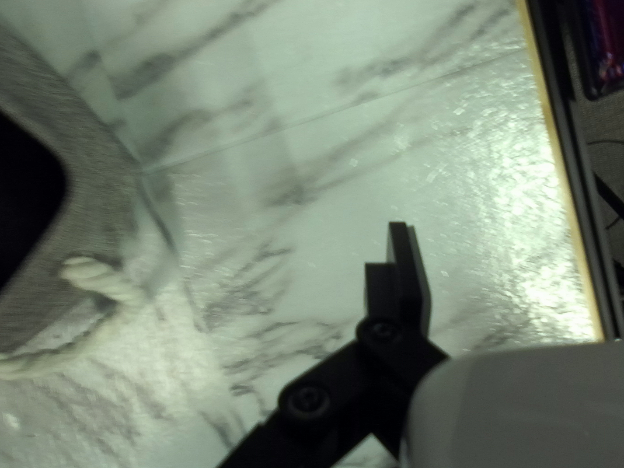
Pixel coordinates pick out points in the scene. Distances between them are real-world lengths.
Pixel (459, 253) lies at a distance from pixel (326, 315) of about 0.121 metres.
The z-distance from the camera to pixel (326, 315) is 0.387 metres.
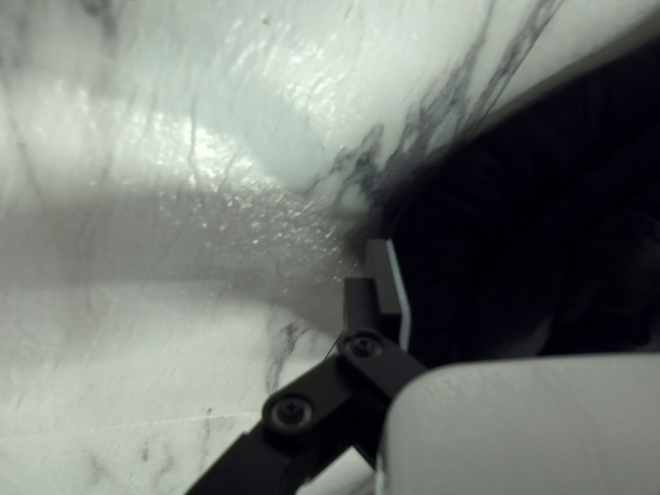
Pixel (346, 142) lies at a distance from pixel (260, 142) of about 0.029 metres.
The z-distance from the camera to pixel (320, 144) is 0.152 metres.
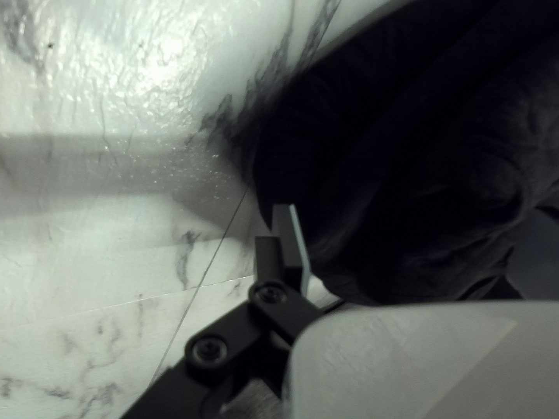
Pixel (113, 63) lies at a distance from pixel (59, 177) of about 0.058 metres.
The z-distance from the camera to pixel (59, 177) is 0.171 metres.
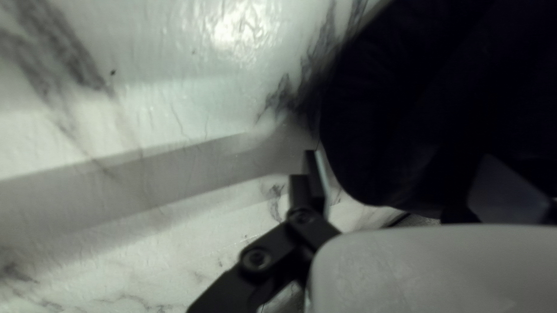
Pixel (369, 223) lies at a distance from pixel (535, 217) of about 0.307 metres.
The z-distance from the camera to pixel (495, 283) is 0.065 metres.
